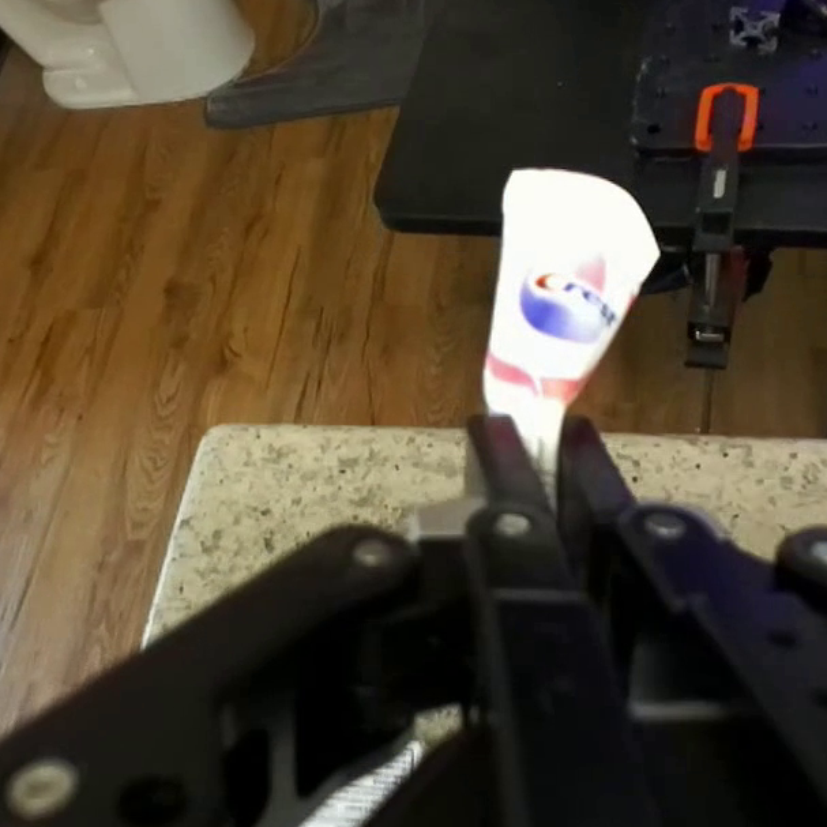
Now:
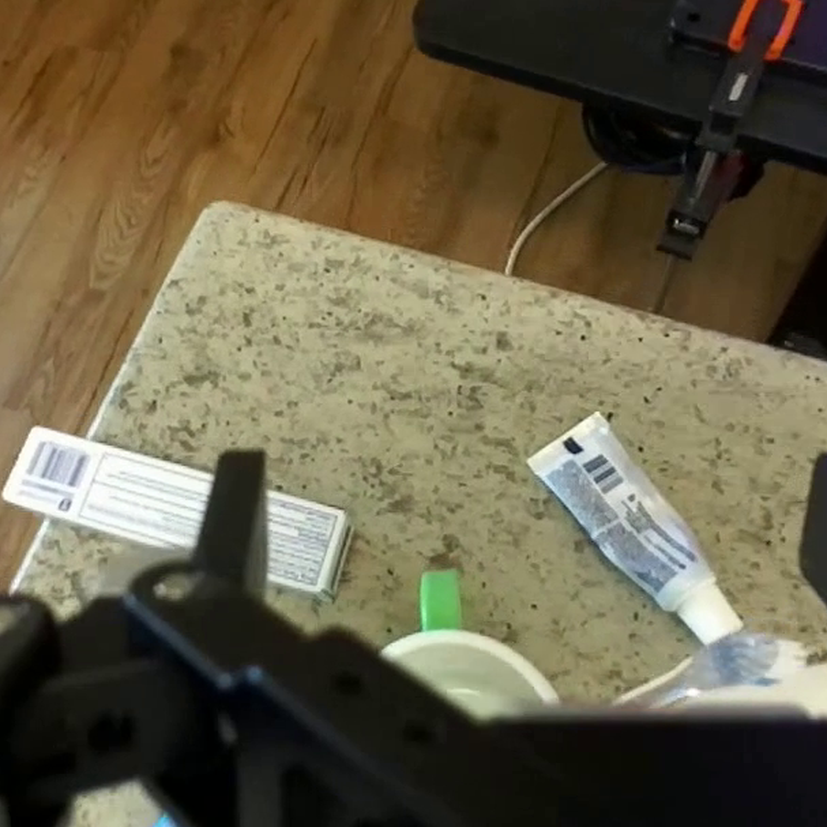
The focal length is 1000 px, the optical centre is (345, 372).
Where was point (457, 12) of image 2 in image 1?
[417, 185]
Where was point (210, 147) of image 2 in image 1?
[220, 373]
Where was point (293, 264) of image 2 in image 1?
[305, 474]
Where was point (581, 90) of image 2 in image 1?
hidden
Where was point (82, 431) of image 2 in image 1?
hidden
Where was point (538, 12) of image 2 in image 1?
[497, 164]
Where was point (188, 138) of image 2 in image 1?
[197, 369]
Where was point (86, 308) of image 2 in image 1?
[129, 562]
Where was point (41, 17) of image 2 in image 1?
[36, 291]
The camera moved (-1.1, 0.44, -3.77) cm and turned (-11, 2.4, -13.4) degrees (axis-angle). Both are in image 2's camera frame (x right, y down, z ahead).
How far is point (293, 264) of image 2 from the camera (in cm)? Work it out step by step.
Same point in image 1: (305, 474)
Lens distortion: small
With the camera's turn undone = (305, 474) rotated by (11, -2.4, 13.4) degrees = (263, 266)
Parallax in x = 263 - 293 = -30 px
Pixels from centre = 263 - 345 = -82 px
Depth = (focal length × move right - pixels from centre × move ahead) / parallax = (1000 × (-1.1) - (-82) × (-3.77)) / (-30) = (-1100 - 309.14) / (-30) = -1409.14 / (-30) = 47.0 cm
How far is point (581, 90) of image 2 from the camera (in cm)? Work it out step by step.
Same point in image 1: hidden, so can't triangulate
Depth by eye ≈ 55.2 cm
